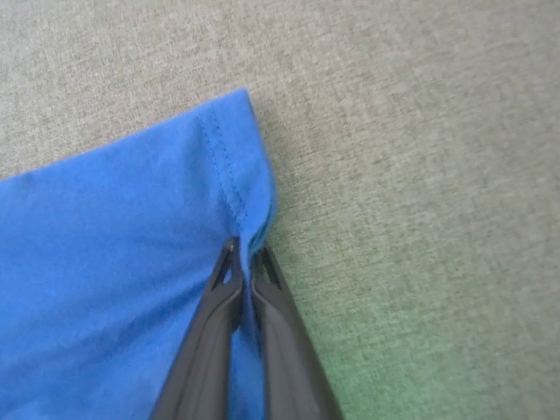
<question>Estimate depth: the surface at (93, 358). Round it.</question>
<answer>Approximately 9 centimeters</answer>
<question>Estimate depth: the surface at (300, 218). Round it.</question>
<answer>Approximately 10 centimeters</answer>
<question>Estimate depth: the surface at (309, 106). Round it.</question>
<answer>Approximately 11 centimeters</answer>
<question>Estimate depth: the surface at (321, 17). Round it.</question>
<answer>Approximately 11 centimeters</answer>
